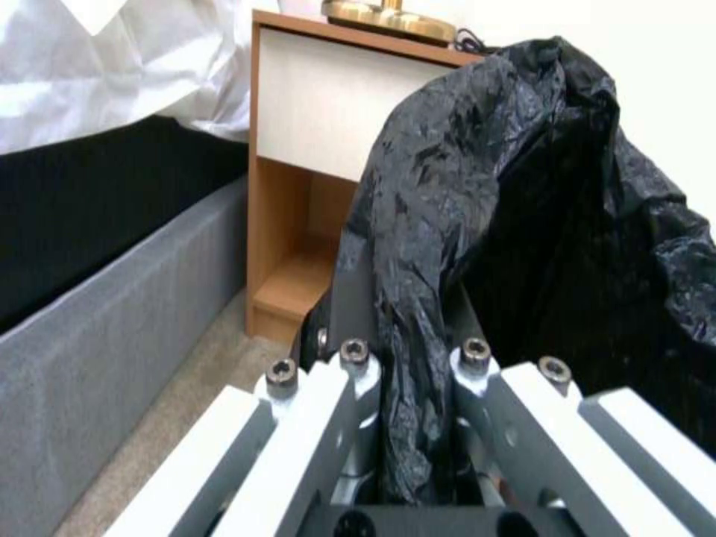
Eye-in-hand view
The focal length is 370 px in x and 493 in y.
<question>Camera distance of the surface at <619, 263>? Report lengths in mm.</question>
<answer>191 millimetres or so.</answer>
<question>Which is the more faraway one, the surface at <517, 110> or the surface at <201, 483>?</question>
<answer>That's the surface at <517, 110>.</answer>
<question>Depth reading at the surface at <128, 415>? Report lengths in mm.</question>
<answer>Roughly 504 millimetres.</answer>
<question>closer one? the surface at <180, 503> / the surface at <268, 335></question>
<answer>That would be the surface at <180, 503>.</answer>
<question>Depth estimate for the surface at <34, 353>, please. Report lengths in mm.</question>
<answer>The camera is 357 millimetres from the surface at <34, 353>.</answer>
